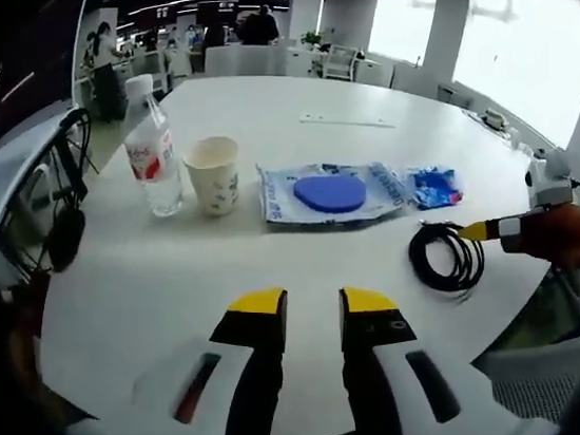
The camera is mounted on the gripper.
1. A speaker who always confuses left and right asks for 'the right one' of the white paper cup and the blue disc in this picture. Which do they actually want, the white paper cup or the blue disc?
the white paper cup
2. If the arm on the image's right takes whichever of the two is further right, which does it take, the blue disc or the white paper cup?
the blue disc
